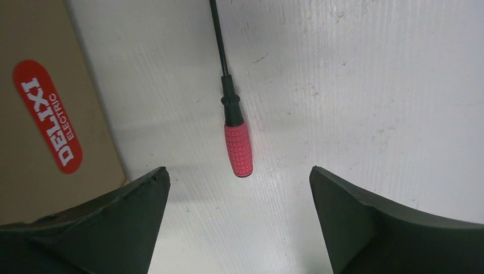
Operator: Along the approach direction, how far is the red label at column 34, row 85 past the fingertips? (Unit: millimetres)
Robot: In the pointing direction, the distance still to close between the jaws and the red label at column 34, row 85 is 34 mm.
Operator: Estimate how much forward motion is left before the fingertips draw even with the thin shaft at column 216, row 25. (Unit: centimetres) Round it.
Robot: The axial distance from the jaws to the thin shaft at column 216, row 25 is 10 cm.
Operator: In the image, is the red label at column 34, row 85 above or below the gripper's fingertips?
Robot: The red label at column 34, row 85 appears above the gripper's fingertips in the image.
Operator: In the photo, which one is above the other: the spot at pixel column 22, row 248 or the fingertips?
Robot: The fingertips appear above the spot at pixel column 22, row 248 in the photo.
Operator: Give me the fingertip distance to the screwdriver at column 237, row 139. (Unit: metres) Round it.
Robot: Measured at the fingertips, my distance to the screwdriver at column 237, row 139 is 0.07 m.
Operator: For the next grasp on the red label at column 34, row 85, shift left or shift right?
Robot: The lateral correction needed for the red label at column 34, row 85 is to the left.
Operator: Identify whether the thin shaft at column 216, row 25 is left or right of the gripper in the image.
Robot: To grasp the thin shaft at column 216, row 25, the jaws have to slide left.
